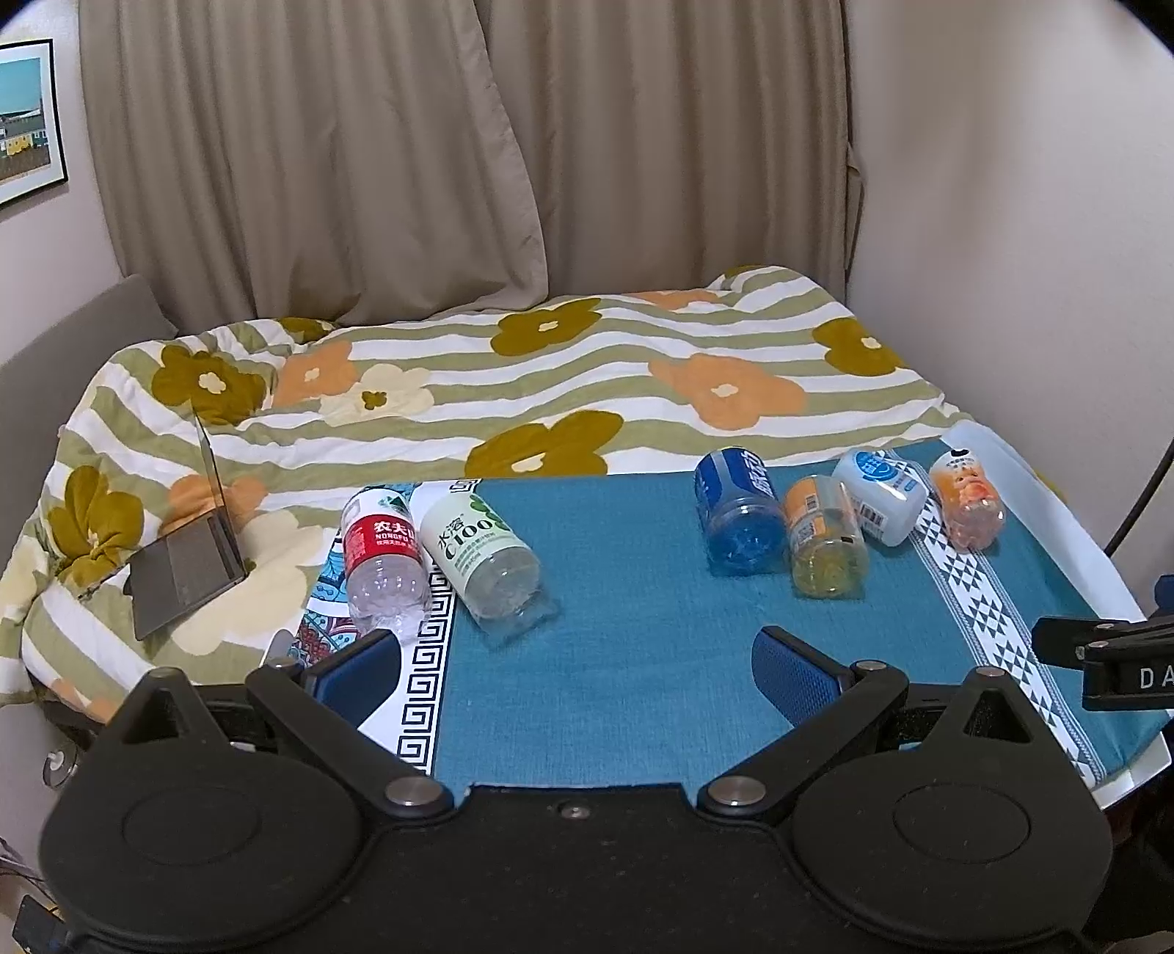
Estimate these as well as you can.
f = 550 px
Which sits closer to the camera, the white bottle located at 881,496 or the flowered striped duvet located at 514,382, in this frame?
the white bottle
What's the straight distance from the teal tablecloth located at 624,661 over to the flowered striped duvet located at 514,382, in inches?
31.7 in
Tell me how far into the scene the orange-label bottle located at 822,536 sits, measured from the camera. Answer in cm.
35.5 cm
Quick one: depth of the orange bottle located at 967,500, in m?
0.374 m
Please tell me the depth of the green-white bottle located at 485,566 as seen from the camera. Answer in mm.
364 mm
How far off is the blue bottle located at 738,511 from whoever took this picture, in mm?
378 mm
